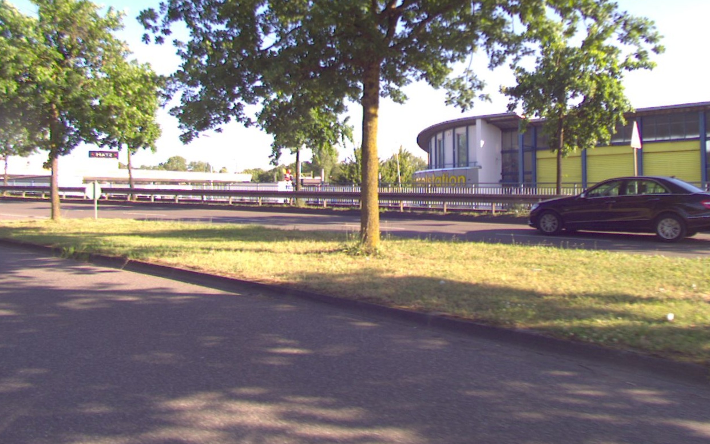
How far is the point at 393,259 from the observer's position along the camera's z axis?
9142 millimetres

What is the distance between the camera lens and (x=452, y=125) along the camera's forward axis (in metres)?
35.8

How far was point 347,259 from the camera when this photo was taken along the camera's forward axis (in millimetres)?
9108

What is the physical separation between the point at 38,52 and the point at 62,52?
857 millimetres

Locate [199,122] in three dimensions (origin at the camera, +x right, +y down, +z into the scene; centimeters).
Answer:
(-276, -175, 1049)

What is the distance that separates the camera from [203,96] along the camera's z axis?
431 inches

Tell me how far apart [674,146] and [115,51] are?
26131mm

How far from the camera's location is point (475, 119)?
33.6 metres

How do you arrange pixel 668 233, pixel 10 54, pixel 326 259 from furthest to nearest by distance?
pixel 10 54 > pixel 668 233 > pixel 326 259

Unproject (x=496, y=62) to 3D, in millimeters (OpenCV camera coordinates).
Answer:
(2166, -2368, 8394)

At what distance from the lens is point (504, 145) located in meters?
35.5

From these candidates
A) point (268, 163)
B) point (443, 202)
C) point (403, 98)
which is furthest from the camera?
point (268, 163)

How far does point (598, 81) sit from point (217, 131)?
449 inches

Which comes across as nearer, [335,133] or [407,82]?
[407,82]

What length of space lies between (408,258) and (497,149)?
27.3 meters

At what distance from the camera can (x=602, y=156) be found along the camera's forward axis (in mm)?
30933

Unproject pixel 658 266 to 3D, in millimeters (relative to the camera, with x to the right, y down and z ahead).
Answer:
(4342, 626, 7846)

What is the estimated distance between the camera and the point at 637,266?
7921 mm

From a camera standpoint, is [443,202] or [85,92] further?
[443,202]

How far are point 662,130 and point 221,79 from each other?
26.4 meters

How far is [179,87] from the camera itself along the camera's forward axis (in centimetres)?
1007

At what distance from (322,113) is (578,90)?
859 cm
